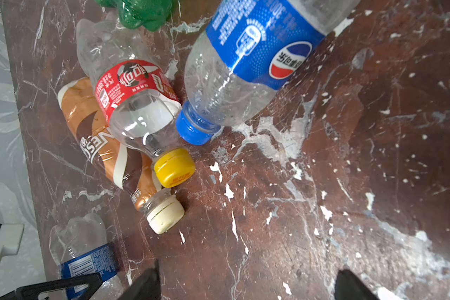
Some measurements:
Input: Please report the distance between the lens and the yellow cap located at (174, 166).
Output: 18.1 centimetres
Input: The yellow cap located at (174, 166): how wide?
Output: 2.9 centimetres
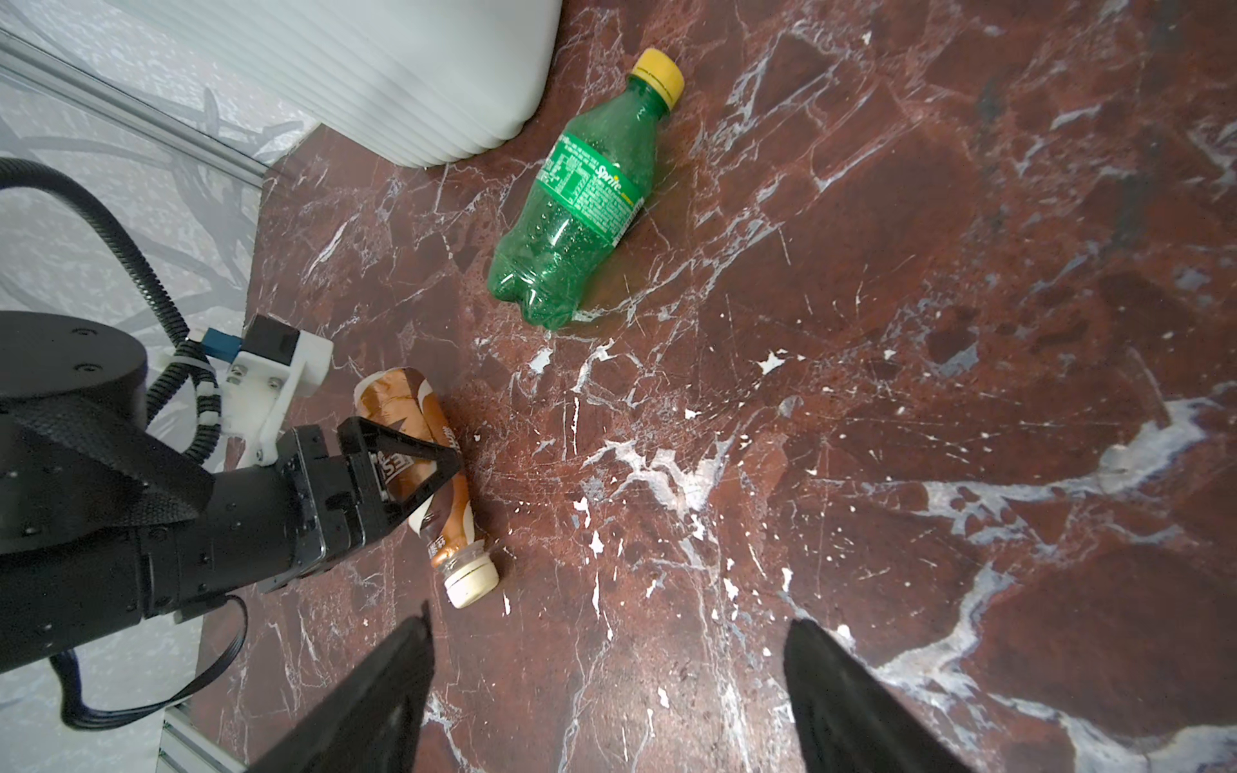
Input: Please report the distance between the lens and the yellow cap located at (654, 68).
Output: 24.3 centimetres
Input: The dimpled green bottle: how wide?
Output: 5.8 centimetres
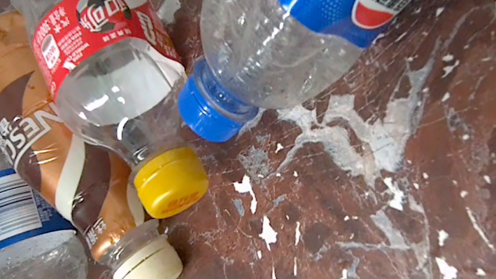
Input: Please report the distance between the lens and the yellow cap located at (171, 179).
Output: 19.9 centimetres
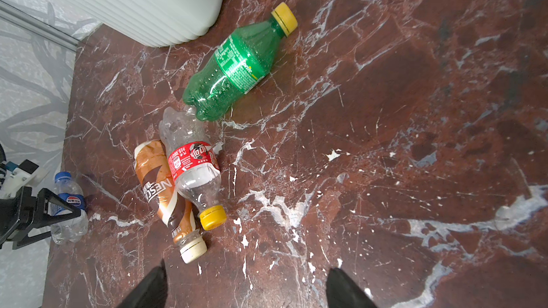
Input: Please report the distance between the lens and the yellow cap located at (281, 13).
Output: 24.2 centimetres
